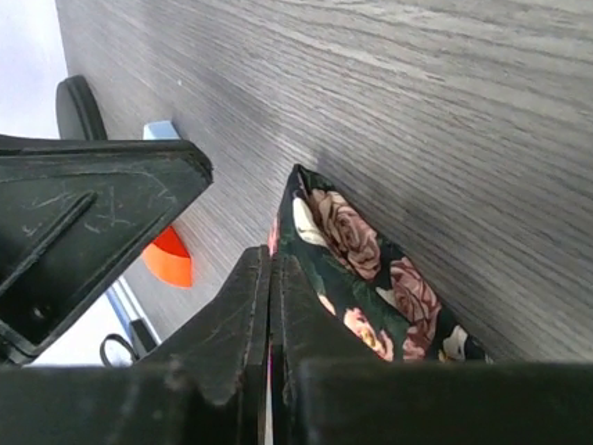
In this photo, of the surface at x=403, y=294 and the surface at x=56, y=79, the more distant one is the surface at x=56, y=79.
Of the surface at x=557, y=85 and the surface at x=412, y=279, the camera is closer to the surface at x=557, y=85.
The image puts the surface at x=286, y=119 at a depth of 19.3 cm.
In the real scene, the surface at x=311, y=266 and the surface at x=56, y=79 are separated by 50.5 cm, point to point.
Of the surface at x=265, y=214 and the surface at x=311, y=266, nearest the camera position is the surface at x=311, y=266.
